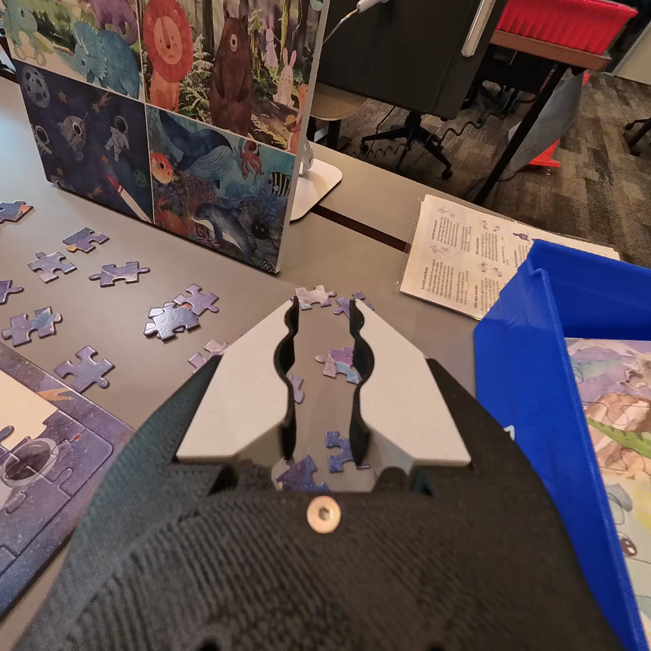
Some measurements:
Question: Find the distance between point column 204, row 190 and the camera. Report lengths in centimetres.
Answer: About 26.6 cm.

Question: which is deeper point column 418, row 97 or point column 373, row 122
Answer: Looks like point column 373, row 122.

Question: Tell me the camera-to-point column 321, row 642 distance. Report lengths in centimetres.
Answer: Roughly 3.7 cm.

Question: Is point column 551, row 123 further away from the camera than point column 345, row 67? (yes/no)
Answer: yes

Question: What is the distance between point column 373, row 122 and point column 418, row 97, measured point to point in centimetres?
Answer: It's about 266.4 cm.

